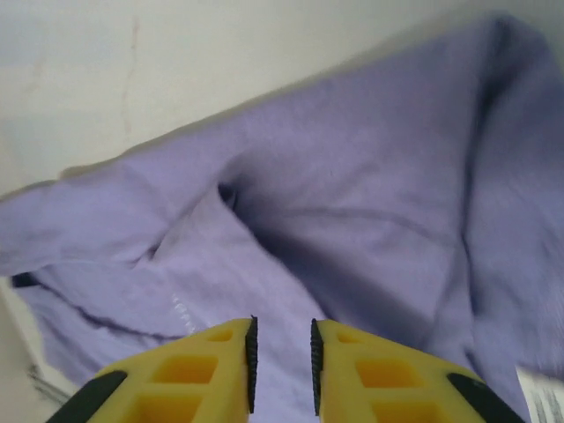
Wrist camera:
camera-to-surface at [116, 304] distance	339 mm
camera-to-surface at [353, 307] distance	164 mm
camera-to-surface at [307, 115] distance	153 mm
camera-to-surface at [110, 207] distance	280 mm
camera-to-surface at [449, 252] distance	136 mm
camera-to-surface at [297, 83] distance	151 mm
